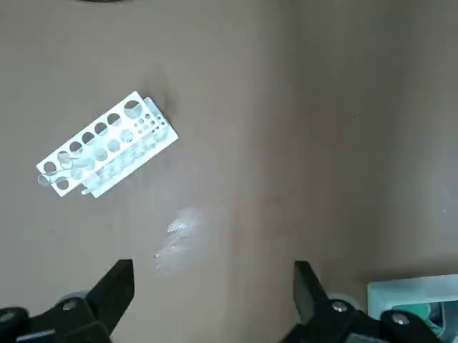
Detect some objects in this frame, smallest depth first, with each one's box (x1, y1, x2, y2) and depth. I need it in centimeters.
white test tube rack: [36, 91, 178, 198]; 47.4 cm
clear test tube: [58, 153, 95, 170]; 47.9 cm
clear test tube: [38, 170, 69, 187]; 48.5 cm
white plastic box: [368, 274, 458, 320]; 57.1 cm

